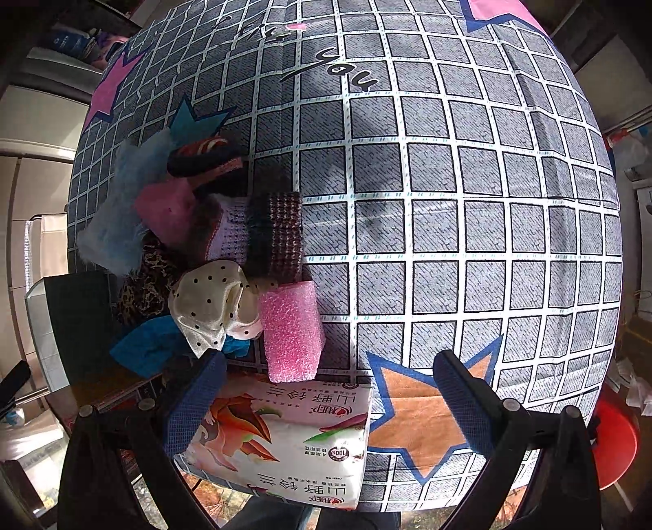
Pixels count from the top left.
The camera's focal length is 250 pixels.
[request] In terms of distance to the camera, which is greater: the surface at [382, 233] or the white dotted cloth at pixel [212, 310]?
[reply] the surface at [382, 233]
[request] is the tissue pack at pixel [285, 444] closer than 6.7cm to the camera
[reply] no
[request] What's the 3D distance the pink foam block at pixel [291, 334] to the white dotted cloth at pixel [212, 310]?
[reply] 4.8cm
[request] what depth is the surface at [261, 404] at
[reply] 14.5cm
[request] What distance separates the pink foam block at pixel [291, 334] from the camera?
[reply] 11.7cm
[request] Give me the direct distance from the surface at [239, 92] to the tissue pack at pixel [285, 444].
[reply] 28.1cm
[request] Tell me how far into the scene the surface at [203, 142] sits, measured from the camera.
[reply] 15.3cm
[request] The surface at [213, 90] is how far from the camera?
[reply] 17.7cm
